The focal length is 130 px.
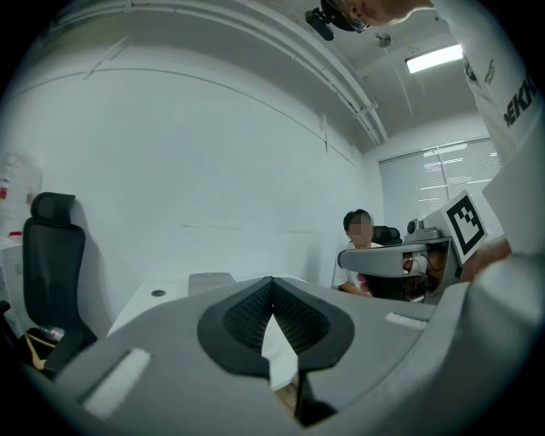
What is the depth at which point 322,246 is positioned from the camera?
1.17 metres

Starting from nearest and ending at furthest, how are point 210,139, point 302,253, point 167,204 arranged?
point 167,204, point 210,139, point 302,253

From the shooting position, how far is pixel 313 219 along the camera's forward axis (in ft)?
3.69

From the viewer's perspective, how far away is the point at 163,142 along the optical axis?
53.2 cm

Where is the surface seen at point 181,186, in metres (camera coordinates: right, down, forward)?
(-0.485, -0.159, 0.594)

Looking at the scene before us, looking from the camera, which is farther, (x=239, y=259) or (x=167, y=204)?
(x=239, y=259)

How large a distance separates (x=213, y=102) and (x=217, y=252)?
1.01m

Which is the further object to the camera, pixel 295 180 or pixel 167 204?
pixel 295 180

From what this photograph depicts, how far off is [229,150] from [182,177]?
0.34m

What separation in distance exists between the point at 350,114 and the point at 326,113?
3.585ft

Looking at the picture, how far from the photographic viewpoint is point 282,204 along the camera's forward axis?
0.95 metres

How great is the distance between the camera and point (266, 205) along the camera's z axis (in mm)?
871

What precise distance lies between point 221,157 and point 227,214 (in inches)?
14.03

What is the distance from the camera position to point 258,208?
0.84 m

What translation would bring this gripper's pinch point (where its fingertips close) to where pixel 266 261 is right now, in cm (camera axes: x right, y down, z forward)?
(-5.3, 25.1, 72.3)

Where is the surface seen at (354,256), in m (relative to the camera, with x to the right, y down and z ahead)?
(0.089, 0.045, 0.123)

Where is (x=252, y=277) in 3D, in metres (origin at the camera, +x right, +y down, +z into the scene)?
(-0.130, 0.392, 0.767)

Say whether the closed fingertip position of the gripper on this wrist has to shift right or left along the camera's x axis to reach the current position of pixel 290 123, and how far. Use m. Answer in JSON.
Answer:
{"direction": "right", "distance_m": 0.165}

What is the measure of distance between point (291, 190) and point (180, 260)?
881 mm

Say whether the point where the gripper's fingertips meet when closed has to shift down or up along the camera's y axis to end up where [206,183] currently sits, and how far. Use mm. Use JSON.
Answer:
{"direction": "up", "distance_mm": 236}

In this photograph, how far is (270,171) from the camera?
2.991 feet

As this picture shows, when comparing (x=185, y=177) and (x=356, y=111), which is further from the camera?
(x=356, y=111)

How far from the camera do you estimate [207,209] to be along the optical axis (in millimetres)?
666

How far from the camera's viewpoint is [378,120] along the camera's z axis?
1352mm

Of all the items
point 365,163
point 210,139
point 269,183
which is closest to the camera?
point 210,139

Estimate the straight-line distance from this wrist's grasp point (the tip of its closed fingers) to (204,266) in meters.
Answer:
0.68

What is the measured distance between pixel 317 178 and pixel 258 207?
723 mm
